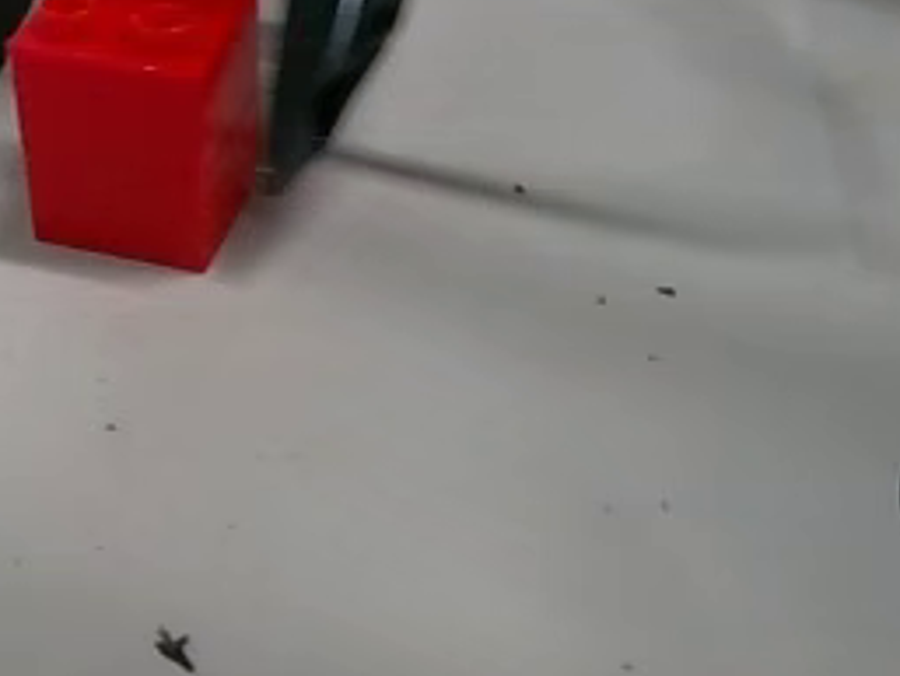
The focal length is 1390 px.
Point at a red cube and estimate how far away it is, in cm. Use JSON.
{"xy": [138, 57], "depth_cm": 20.6}
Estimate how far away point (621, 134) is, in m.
0.269
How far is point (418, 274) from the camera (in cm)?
23.8
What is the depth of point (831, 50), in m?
0.295
